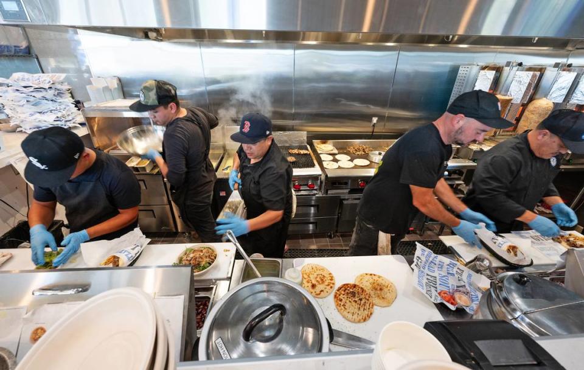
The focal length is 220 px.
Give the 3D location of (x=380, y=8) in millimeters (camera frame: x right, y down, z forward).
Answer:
(373, -742, 946)

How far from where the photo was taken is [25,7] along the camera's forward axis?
3.11ft

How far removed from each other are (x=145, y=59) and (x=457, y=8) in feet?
13.5

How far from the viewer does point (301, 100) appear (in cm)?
396

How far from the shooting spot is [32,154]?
4.68ft

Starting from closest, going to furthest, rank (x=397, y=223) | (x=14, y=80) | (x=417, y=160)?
(x=417, y=160) < (x=397, y=223) < (x=14, y=80)

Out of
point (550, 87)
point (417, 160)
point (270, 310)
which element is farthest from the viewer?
point (550, 87)

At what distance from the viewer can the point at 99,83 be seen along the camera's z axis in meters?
3.31

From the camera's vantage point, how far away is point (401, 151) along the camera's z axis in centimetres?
193

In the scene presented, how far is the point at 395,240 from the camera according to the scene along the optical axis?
2.48 m

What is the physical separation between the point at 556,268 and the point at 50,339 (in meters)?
2.67

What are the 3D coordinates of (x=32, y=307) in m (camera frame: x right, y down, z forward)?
(-1.05, 0.49, 0.91)

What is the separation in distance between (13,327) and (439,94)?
530 centimetres

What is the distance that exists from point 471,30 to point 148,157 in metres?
3.45

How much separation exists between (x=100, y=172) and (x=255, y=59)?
2839 mm

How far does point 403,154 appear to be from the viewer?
1.92m

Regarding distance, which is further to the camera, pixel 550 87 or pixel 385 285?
pixel 550 87

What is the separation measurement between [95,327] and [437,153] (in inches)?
81.8

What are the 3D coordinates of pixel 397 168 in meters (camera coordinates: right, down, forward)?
(0.95, -0.15, 2.03)

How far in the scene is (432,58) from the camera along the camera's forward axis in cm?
373

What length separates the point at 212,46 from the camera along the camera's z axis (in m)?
3.51

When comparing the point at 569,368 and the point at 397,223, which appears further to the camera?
the point at 397,223

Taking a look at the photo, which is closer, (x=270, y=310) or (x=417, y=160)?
(x=270, y=310)
